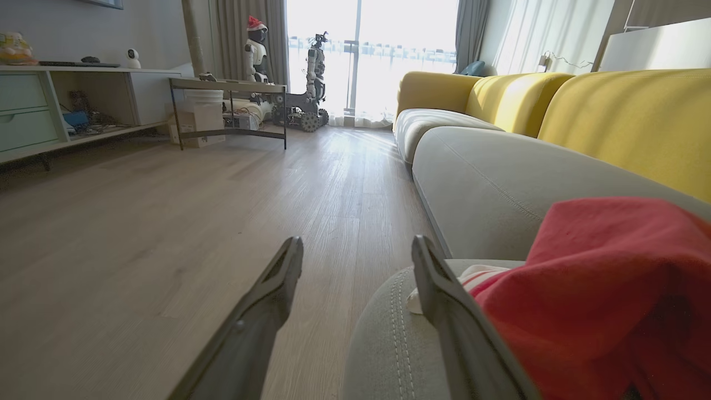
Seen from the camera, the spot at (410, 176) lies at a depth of 181 cm.
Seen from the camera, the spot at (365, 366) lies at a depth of 25 cm.
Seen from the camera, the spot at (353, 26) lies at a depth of 339 cm.
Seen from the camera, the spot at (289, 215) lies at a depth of 118 cm.
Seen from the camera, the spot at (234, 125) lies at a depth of 258 cm.
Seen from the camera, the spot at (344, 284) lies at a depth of 80 cm.
